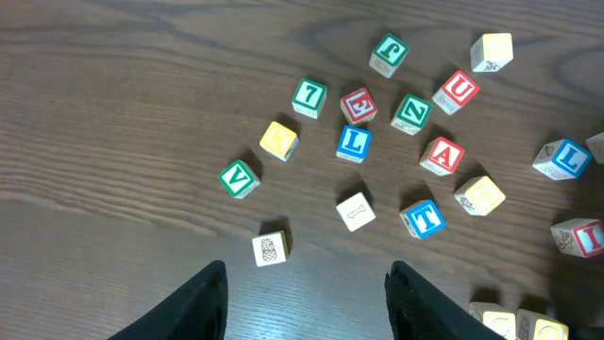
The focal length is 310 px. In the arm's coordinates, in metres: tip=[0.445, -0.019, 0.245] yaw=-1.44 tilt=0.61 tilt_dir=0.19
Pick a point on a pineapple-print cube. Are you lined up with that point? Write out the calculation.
Pineapple-print cube: at (271, 251)
Spot straight below the gripper: (311, 234)
Gap right in the picture ≈ -0.040 m
Gap up in the picture ≈ -0.016 m
Picture right, in the arm's axes = (cos(yaw), sin(yaw)) = (cos(-1.44), sin(-1.44)) = (0.130, -0.991)
Picture up, in the arm's axes = (-sin(yaw), cos(yaw)) = (0.991, 0.130)
Move = gap right × picture right + gap up × picture up = -0.040 × (0.130, -0.991) + (-0.016) × (0.991, 0.130) = (-0.021, 0.038) m
Target = tip + move = (0.445, -0.019) + (-0.021, 0.038) = (0.424, 0.019) m
Distance to move = √((-0.021)² + 0.038²) = 0.043 m
Lined up (within 0.02 m)? 0.043 ≥ 0.02, so no
